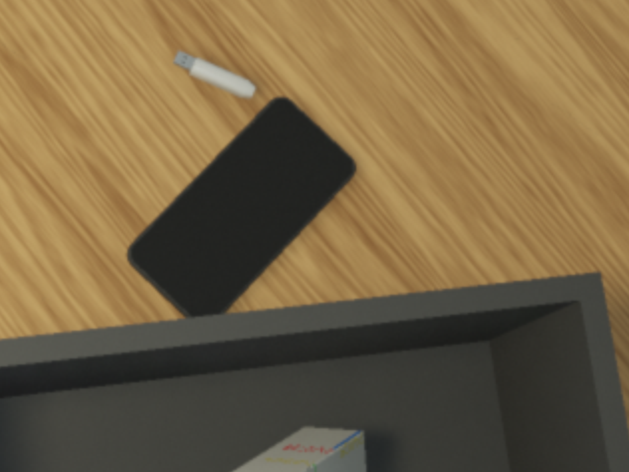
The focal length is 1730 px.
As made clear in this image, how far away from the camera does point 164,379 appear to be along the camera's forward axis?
1.033 m

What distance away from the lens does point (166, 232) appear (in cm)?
104.5

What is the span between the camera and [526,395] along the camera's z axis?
40.04 inches

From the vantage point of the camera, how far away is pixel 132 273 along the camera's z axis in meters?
1.045

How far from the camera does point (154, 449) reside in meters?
1.025

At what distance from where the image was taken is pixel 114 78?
1065 mm

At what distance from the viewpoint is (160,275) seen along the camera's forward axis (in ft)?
3.410

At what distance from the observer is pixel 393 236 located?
1.080 meters

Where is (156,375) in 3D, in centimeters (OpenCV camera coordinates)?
(-9.2, 8.1, 100.5)

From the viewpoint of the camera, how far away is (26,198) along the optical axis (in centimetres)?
104.1
